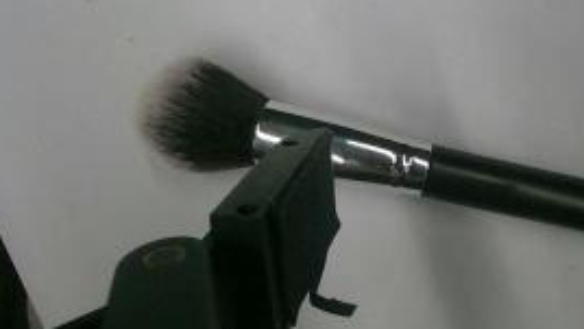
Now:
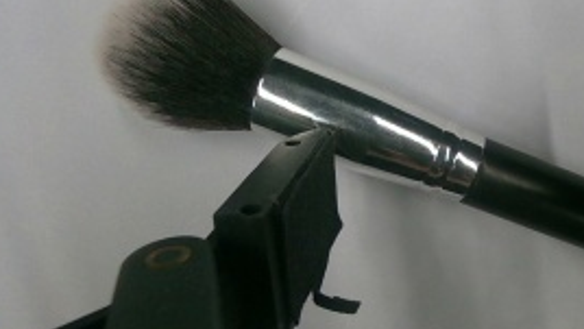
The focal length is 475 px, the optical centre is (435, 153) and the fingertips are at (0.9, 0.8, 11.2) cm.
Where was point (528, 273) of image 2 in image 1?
[496, 259]
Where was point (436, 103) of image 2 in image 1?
[393, 124]
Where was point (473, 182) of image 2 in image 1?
[427, 177]
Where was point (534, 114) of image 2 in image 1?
[471, 122]
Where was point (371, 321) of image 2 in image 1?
[364, 326]
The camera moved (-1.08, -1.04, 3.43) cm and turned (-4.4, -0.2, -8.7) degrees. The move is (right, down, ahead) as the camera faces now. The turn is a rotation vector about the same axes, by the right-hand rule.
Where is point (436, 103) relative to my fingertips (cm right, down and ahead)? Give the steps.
In image 1: (393, 124)
Lens distortion: small
With the camera's turn undone = (393, 124) rotated by (4.4, 0.2, 8.7) degrees = (402, 81)
Parallax in x = 402 - 436 = -34 px
Pixels from centre = 402 - 435 = -33 px
Depth = (focal length × move right - pixels from centre × move ahead) / parallax = (475 × (-1.08) - (-33) × 3.43) / (-34) = (-513 - (-113.19)) / (-34) = -399.81 / (-34) = 11.8 cm
Right of the camera = (x - centre x) × depth / focal length = (436 - 435) × 11.8 / 475 = 0.0 cm
Down from the camera = (y - centre y) × depth / focal length = (103 - 153) × 11.8 / 475 = -1.2 cm
Offset = (right, down, depth) - fingertips = (0.0, -1.2, 11.8) - (0.9, 0.8, 11.2) = (-0.9, -2.0, 0.6) cm
If I closed now, would that point be between the fingertips? no
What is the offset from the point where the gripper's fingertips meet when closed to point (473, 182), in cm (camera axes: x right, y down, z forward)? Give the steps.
In image 1: (427, 177)
Lens distortion: small
With the camera's turn undone = (427, 177) rotated by (4.4, 0.2, 8.7) degrees = (428, 139)
Parallax in x = 428 - 473 = -45 px
Pixels from centre = 428 - 435 = -7 px
Depth = (focal length × move right - pixels from centre × move ahead) / parallax = (475 × (-1.08) - (-7) × 3.43) / (-45) = (-513 - (-24.01)) / (-45) = -488.99 / (-45) = 10.9 cm
Right of the camera = (x - centre x) × depth / focal length = (473 - 435) × 10.9 / 475 = 0.9 cm
Down from the camera = (y - centre y) × depth / focal length = (182 - 153) × 10.9 / 475 = 0.7 cm
Offset = (right, down, depth) - fingertips = (0.9, 0.7, 10.9) - (0.9, 0.8, 11.2) = (0.0, -0.1, -0.3) cm
If I closed now, would that point be between the fingertips? yes
